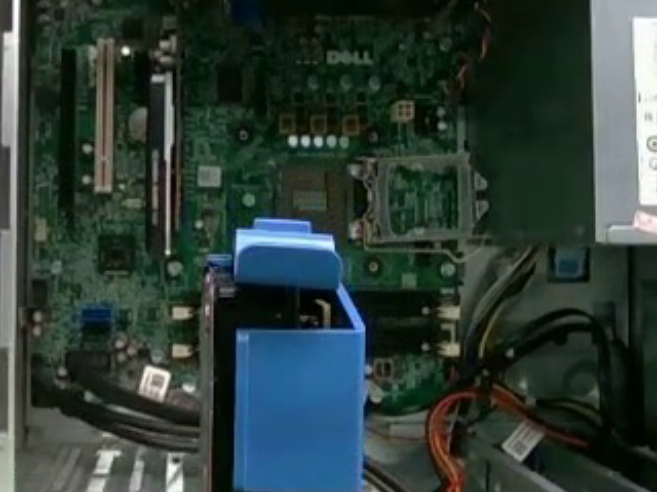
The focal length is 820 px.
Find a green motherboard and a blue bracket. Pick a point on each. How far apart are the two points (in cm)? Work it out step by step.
Green motherboard: pixel (321, 121), depth: about 46.1 cm
Blue bracket: pixel (296, 374), depth: about 12.1 cm
Offset in the image plane: about 9.1 cm
Depth offset = 46.1 - 12.1 = 34.0 cm
Straight-line distance = sqrt(offset in the image plane^2 + depth offset^2) = sqrt(9.1^2 + 34.0^2) = 35.2 cm
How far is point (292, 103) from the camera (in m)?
0.466
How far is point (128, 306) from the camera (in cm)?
45.5
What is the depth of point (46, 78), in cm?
45.9
